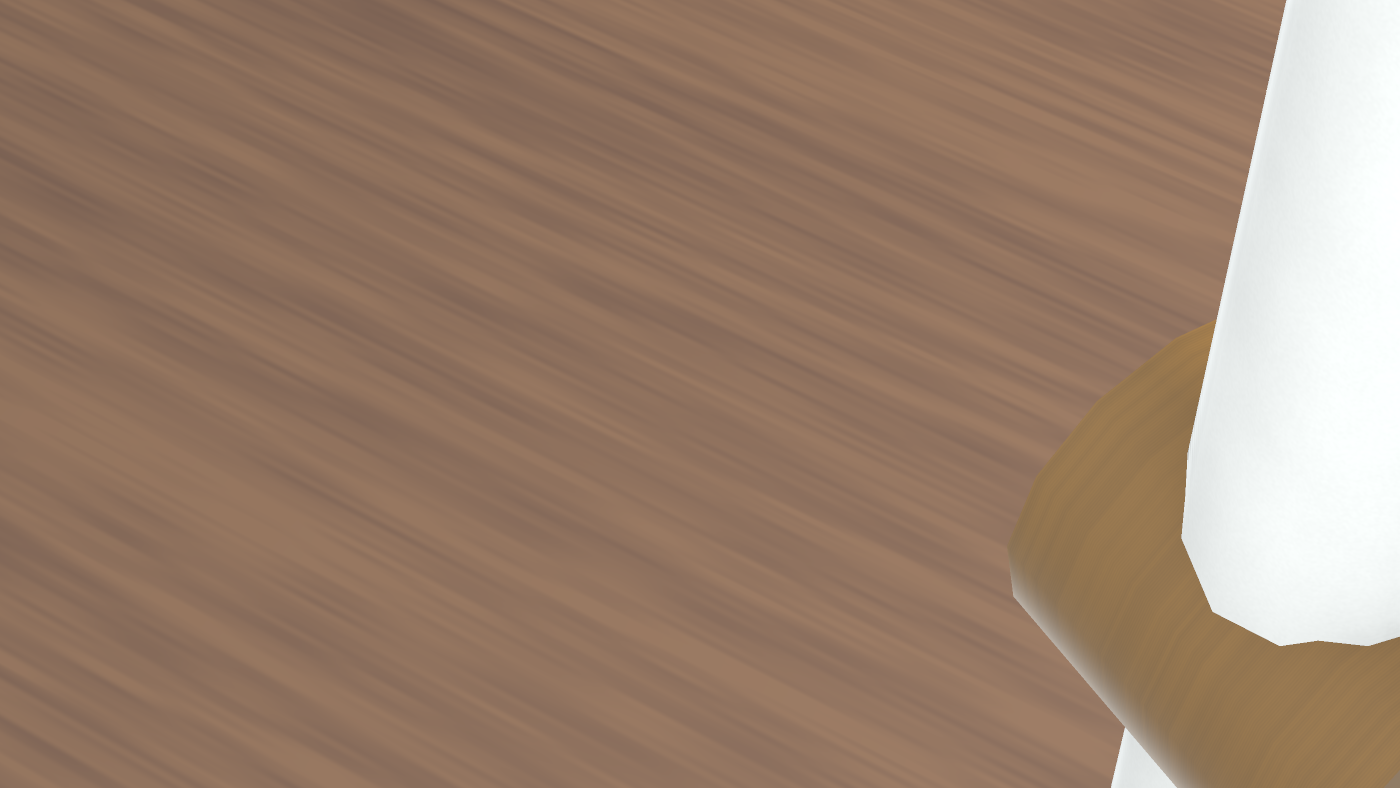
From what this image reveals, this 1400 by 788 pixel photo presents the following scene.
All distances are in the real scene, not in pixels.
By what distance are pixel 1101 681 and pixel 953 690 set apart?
18.2 centimetres

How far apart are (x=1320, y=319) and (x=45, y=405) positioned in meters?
0.403

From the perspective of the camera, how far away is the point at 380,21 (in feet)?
2.801

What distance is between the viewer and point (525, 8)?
0.859m

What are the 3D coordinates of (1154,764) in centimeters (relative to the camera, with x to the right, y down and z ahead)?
(7.9, 6.5, 54.1)

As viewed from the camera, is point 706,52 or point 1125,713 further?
point 706,52

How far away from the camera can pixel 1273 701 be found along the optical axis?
1.609 feet

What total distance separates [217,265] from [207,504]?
0.259ft

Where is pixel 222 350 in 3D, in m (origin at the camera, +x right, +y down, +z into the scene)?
(-0.119, -0.011, 0.771)

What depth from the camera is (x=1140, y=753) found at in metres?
0.547

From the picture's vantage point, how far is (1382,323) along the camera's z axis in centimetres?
43.3

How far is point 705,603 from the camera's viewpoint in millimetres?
724

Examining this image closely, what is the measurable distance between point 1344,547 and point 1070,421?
297mm

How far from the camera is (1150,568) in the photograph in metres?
0.508

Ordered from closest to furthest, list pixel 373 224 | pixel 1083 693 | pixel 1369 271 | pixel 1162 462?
pixel 1369 271 < pixel 1162 462 < pixel 1083 693 < pixel 373 224

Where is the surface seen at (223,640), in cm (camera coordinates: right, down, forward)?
(-11.0, 5.7, 71.2)

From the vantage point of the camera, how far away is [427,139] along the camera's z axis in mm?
824

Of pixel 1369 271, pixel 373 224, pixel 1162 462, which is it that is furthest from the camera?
pixel 373 224

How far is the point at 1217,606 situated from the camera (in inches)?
19.60

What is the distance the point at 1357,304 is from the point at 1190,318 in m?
0.358

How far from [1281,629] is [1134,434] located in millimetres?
44
